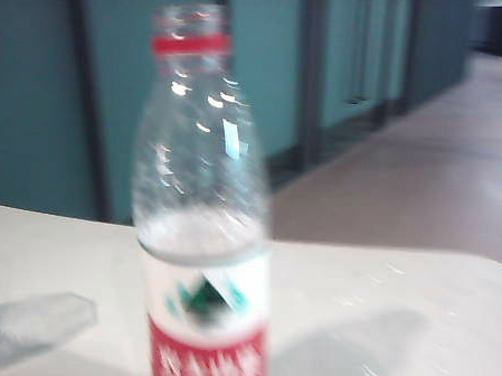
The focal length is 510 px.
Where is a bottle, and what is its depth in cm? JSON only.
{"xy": [201, 195], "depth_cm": 21.6}
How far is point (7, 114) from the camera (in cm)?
177.1
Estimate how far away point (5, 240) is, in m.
0.611
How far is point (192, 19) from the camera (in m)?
0.209
